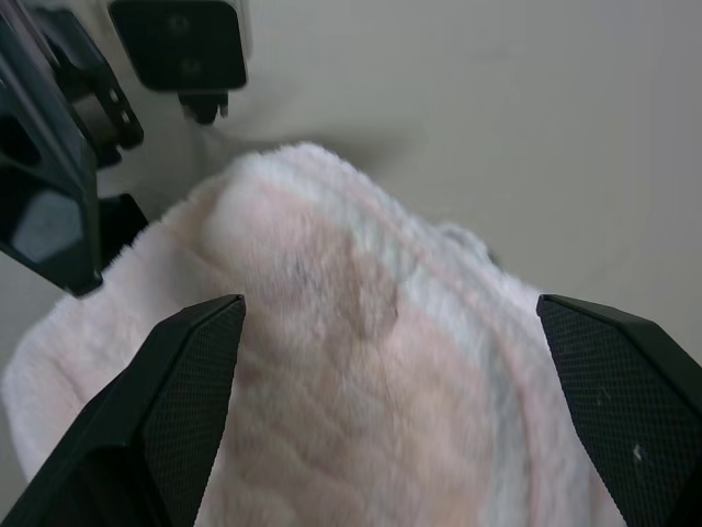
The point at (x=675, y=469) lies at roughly 6.1 cm from the camera.
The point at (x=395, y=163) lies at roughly 19.0 cm from the camera.
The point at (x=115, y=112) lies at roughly 14.6 cm from the camera.
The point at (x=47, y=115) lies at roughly 8.9 cm from the camera.
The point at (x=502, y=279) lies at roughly 14.1 cm from the camera.
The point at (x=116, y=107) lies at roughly 14.6 cm from the camera.
